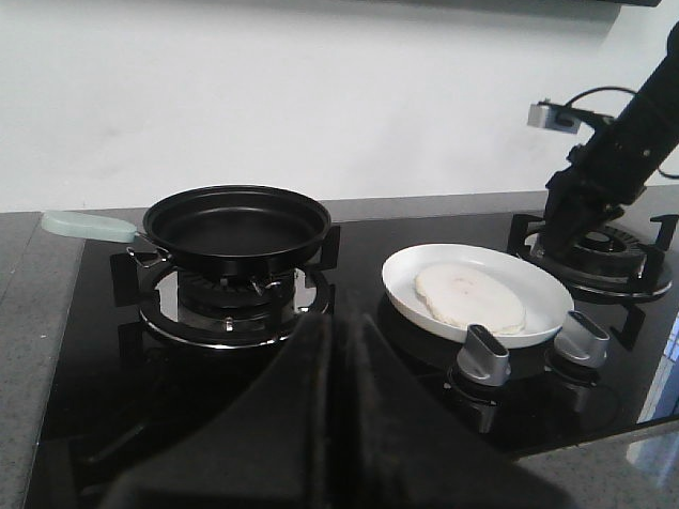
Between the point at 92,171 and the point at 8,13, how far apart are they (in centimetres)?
19.8

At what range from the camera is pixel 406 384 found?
8.7 centimetres

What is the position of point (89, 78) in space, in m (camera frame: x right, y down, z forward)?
(-0.301, -0.212, 0.629)

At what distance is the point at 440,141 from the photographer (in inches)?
32.74

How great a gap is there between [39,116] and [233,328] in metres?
0.40

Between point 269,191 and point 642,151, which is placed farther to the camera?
point 269,191

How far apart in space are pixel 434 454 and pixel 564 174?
51.4 centimetres

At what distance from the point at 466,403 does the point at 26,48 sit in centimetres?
60.1

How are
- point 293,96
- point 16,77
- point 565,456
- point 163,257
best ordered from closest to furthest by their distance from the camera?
point 565,456
point 163,257
point 16,77
point 293,96

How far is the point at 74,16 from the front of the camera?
0.59m

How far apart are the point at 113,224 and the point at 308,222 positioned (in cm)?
18.5

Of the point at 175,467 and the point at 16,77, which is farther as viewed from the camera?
the point at 16,77

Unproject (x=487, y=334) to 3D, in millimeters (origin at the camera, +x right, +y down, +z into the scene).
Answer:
(117, 63, 420)

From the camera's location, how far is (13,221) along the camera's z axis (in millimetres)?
648

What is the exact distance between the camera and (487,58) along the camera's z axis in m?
0.79

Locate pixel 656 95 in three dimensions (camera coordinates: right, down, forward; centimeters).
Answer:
(26.7, -13.4, 43.9)

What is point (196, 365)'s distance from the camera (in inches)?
16.46

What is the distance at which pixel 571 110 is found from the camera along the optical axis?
50.4cm

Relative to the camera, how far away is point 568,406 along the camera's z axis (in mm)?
408

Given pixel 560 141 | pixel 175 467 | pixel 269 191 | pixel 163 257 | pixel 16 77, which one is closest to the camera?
pixel 175 467

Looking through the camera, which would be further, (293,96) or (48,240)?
(293,96)

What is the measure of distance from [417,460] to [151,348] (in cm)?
40.8

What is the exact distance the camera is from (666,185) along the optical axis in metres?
1.02
